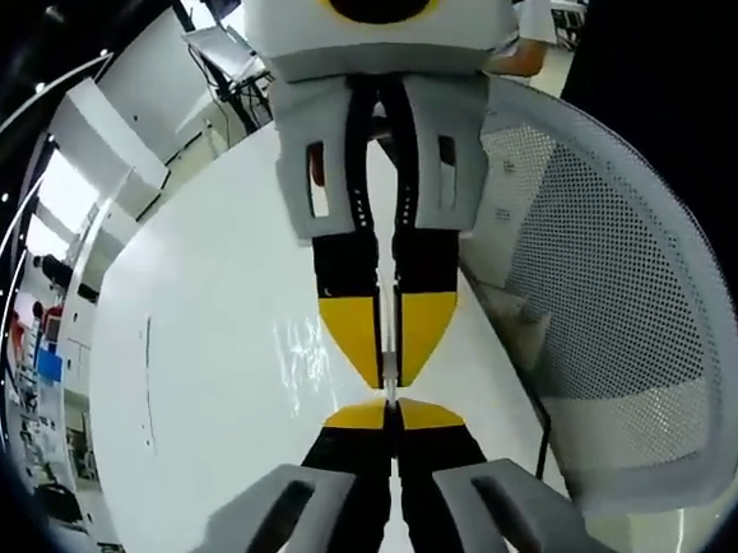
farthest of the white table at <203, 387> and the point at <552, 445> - the white table at <203, 387>
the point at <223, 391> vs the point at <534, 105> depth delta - 14.6cm
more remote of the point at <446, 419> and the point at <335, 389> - the point at <335, 389>
